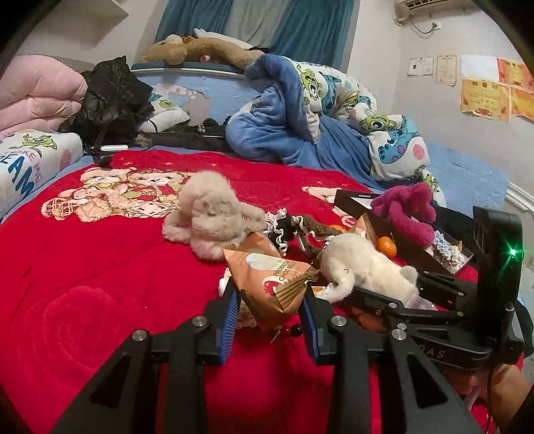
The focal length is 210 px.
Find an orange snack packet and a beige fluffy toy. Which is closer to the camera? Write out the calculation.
Orange snack packet: at (271, 282), depth ~ 9.7 cm
Beige fluffy toy: at (210, 220), depth ~ 17.9 cm
Compare the depths: 9.7 < 17.9
Closer: orange snack packet
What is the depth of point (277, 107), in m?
0.754
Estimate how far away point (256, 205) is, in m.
0.367
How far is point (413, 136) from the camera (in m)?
0.767
